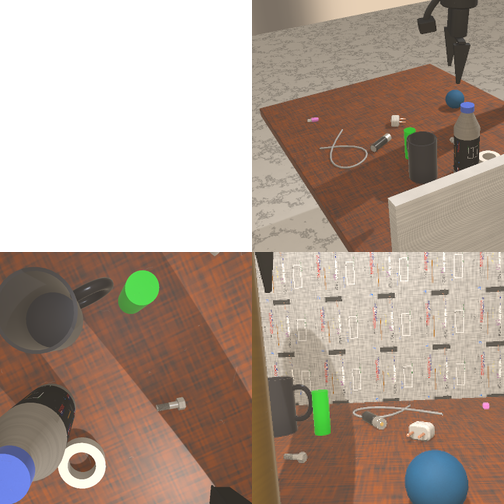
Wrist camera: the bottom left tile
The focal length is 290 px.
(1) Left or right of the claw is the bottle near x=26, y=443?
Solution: Left, as far as I can tell.
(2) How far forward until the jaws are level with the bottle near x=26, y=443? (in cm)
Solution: 7.9 cm or so.
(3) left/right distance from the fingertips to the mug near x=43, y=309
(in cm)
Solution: 4.7 cm to the left, roughly.
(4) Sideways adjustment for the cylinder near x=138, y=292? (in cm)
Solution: It's 4.7 cm to the right.
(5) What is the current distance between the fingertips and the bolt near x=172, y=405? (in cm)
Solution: approx 24.6 cm
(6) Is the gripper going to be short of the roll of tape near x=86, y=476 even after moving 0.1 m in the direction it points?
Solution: yes
